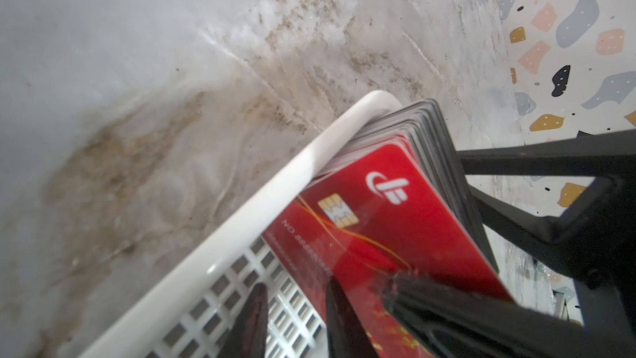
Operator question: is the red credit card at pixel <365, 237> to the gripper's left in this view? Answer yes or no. no
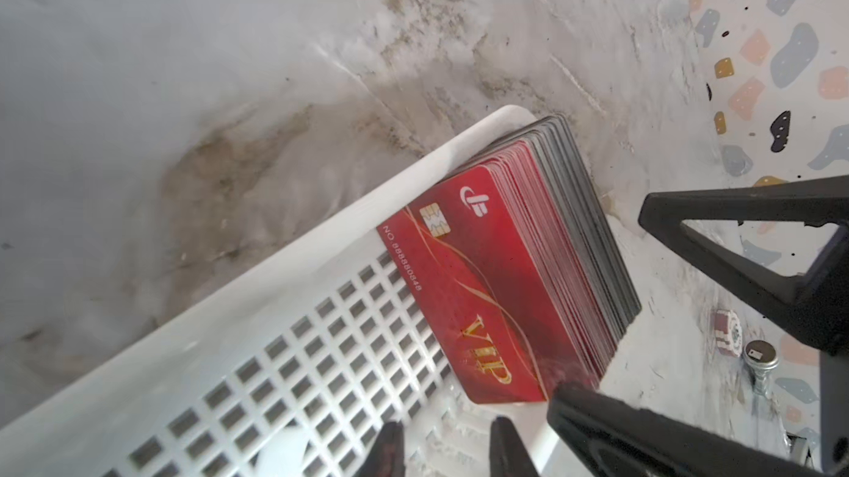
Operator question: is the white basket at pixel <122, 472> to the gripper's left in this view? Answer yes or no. yes
